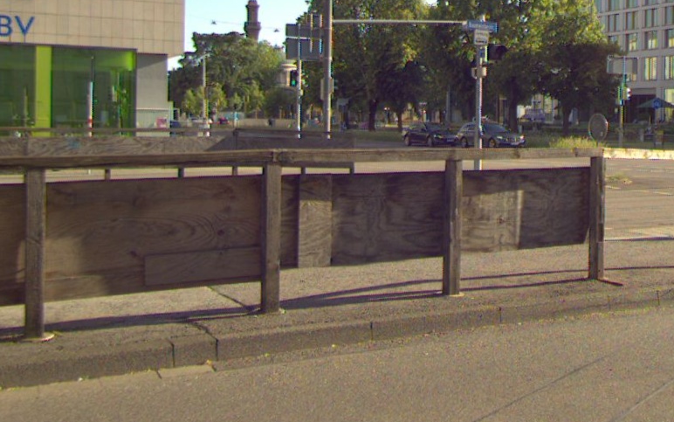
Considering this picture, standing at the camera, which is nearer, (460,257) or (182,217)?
(182,217)

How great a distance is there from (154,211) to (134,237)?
0.19 metres

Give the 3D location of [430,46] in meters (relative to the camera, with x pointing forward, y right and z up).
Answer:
(70.11, 7.83, 13.02)

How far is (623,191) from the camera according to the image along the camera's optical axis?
51.4 ft

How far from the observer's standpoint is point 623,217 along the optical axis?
11.9 m

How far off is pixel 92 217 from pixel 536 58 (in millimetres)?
57104

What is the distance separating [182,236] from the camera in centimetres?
576

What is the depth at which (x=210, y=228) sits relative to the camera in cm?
581

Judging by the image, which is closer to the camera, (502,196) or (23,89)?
(502,196)

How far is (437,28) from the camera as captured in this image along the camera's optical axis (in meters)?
68.4

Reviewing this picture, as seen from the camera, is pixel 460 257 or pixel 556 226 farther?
pixel 460 257

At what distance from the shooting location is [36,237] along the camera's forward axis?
17.6 feet

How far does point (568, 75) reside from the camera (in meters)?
58.5

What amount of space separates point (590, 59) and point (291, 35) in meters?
28.0

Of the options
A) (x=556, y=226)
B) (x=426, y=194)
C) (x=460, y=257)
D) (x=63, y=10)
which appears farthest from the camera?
(x=63, y=10)

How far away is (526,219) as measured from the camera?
684 centimetres

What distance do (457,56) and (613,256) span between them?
6196 cm

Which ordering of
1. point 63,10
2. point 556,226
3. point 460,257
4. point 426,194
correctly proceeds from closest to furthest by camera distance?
point 426,194 → point 556,226 → point 460,257 → point 63,10

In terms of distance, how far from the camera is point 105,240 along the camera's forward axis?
5525mm

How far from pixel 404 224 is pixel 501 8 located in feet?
198

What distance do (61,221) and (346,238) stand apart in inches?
74.0

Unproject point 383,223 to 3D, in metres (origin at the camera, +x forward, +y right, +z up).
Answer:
(6.33, 0.35, -0.08)

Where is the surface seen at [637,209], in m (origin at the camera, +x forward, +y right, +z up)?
(12.99, 4.69, 0.00)
